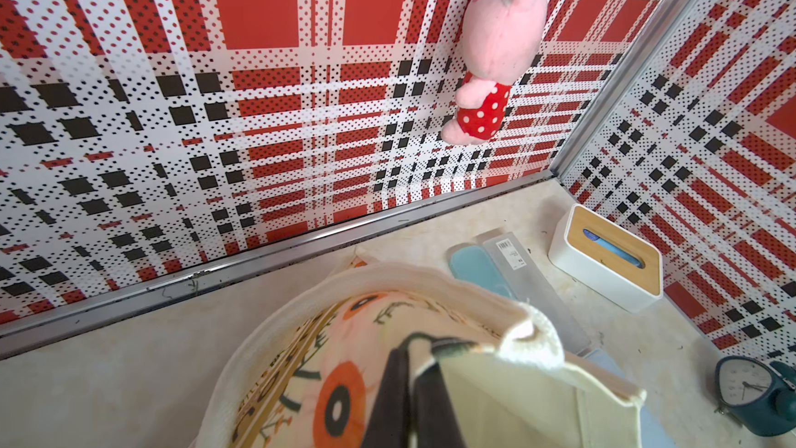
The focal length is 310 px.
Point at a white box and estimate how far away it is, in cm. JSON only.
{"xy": [629, 283], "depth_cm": 53.4}
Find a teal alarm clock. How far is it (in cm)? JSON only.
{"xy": [757, 394], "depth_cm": 44.8}
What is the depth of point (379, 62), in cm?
38.7
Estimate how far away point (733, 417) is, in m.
0.483
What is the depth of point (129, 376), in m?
0.363
